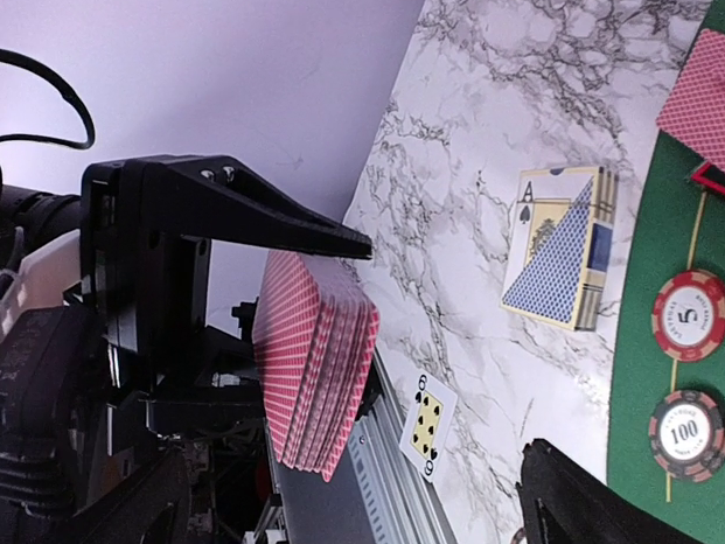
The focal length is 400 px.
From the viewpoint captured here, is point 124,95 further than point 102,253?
Yes

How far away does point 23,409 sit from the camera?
5.4 cm

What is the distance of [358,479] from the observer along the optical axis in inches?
17.12

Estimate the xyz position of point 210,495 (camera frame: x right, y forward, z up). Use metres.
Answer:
(-1.157, 2.620, -1.724)

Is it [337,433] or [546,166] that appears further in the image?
[546,166]

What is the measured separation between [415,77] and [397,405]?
1.214ft

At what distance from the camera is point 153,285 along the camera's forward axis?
0.13 m

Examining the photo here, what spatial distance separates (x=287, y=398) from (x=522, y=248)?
7.04 inches

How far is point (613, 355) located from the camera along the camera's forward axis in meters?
0.18

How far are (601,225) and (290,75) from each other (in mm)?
449

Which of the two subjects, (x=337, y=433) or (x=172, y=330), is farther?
(x=172, y=330)

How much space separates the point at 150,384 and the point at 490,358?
0.732ft

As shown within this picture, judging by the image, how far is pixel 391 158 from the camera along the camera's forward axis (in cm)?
47.7

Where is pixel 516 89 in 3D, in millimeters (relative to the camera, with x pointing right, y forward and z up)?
(122, 280, 143)

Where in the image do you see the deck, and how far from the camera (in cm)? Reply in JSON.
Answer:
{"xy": [316, 360], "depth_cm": 10.5}

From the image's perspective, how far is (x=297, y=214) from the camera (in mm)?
154

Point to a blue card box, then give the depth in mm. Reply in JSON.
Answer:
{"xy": [560, 250], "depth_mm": 207}

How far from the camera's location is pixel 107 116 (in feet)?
1.47

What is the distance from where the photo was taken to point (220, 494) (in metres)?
2.66
